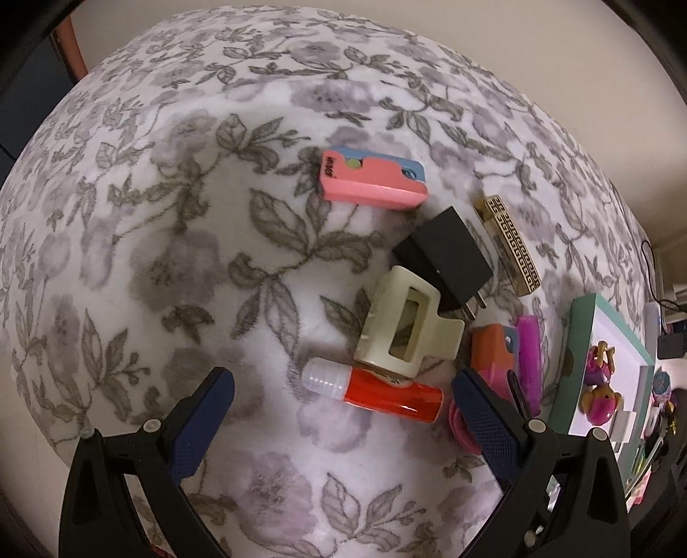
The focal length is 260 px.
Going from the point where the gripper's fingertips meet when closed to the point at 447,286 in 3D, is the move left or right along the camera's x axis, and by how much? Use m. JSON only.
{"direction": "right", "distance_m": 0.059}

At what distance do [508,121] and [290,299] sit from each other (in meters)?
0.329

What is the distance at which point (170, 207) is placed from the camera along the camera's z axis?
0.151 m

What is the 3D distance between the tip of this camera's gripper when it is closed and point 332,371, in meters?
0.006

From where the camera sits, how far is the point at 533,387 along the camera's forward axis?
0.155 m

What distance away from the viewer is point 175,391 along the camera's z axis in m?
0.130

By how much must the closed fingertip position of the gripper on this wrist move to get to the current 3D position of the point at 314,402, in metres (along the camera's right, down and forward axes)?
(-0.016, 0.027, 0.012)

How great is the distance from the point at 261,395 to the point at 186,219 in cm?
12.4

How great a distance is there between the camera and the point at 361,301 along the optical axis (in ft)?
0.517

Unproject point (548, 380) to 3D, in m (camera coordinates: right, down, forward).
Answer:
(0.177, 0.073, 0.167)

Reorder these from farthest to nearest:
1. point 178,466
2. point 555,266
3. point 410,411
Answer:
point 555,266 → point 410,411 → point 178,466

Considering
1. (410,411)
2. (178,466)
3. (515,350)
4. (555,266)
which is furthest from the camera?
(555,266)

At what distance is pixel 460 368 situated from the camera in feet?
0.520

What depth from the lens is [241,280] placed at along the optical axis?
0.491 feet

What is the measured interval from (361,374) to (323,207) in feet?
0.350

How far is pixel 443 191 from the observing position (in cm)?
18.3

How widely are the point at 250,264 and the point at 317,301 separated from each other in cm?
4.6

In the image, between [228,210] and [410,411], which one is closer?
[410,411]

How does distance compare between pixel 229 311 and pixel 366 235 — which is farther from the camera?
pixel 366 235

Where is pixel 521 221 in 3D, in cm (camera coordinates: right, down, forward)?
(16.0, -6.6, 19.1)

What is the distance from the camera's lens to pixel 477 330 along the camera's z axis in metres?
0.153

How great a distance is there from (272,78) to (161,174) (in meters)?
0.145

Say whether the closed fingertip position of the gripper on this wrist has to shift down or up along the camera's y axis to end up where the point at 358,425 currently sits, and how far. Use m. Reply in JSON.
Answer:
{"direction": "down", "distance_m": 0.042}

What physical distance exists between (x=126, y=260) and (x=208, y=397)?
0.435ft

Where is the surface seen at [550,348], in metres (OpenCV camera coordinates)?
(0.179, 0.046, 0.173)

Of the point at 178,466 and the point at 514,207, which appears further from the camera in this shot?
the point at 514,207

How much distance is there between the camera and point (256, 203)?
16.0cm
